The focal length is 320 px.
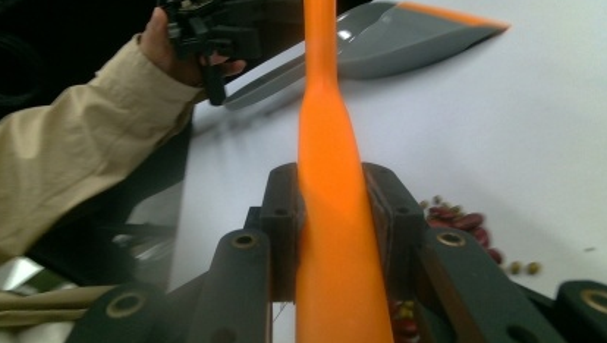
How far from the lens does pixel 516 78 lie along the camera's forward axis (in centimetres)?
21.7

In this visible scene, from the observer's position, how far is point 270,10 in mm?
320

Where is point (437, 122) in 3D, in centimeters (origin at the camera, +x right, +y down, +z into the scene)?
(9.3, -3.4, 22.1)

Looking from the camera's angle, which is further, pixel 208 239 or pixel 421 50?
pixel 421 50

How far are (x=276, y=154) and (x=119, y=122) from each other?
19.0 centimetres

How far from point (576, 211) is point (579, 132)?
0.053m

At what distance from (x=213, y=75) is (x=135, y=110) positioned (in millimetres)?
92

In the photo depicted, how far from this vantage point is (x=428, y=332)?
0.064 metres

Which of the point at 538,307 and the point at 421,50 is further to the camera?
the point at 421,50

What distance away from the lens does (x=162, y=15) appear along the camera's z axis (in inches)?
11.45

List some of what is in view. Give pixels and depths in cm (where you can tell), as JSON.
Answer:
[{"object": "dustpan", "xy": [401, 40]}, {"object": "beans", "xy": [461, 219], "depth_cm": 15.8}, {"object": "beige sleeve", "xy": [79, 150], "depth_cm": 35.0}]

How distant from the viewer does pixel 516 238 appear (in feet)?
0.465

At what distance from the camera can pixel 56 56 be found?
108.0cm

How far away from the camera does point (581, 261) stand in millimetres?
124

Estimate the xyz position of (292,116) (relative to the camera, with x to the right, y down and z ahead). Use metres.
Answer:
(-0.011, -0.057, 0.327)

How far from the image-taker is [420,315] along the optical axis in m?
0.071

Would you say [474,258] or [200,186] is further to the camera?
[200,186]

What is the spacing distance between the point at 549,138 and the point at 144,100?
0.350 metres
